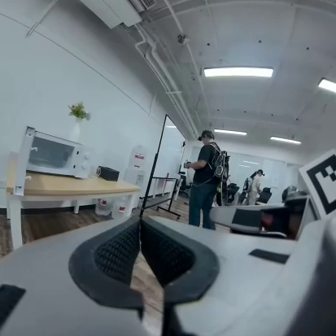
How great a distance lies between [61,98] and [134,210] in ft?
7.789

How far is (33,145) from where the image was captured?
47.7cm

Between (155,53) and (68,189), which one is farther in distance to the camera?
(155,53)

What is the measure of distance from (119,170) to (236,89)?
4087mm

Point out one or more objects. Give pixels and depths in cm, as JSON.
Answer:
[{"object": "microwave", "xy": [54, 155], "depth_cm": 63.8}]

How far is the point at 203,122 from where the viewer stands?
221.47 inches

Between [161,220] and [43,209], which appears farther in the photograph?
[43,209]

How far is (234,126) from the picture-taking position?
5.507 meters

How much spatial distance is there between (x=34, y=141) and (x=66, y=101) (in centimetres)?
96.0

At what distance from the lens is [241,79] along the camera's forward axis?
2.824 meters

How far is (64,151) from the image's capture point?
0.705 m

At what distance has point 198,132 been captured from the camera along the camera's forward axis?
5795 millimetres

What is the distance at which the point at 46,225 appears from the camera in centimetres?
92.7

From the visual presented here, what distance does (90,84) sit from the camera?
4.192ft

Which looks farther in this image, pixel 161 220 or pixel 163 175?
pixel 163 175

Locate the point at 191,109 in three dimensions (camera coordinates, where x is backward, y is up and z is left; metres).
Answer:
(-4.535, 2.242, -0.984)

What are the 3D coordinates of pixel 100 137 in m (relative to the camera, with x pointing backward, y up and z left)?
(-1.691, 0.470, 1.048)

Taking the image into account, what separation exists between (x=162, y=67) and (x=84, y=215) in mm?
2899
